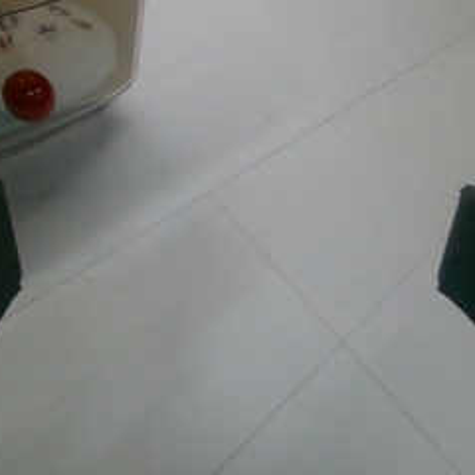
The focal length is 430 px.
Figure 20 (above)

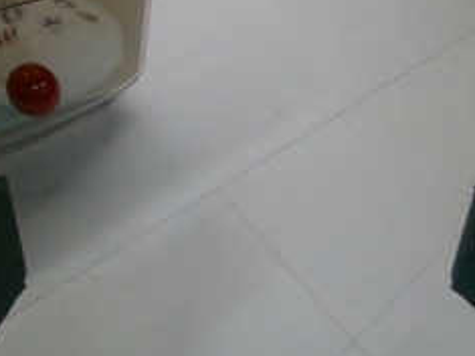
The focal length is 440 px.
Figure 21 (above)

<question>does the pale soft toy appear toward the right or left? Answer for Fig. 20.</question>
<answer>left</answer>
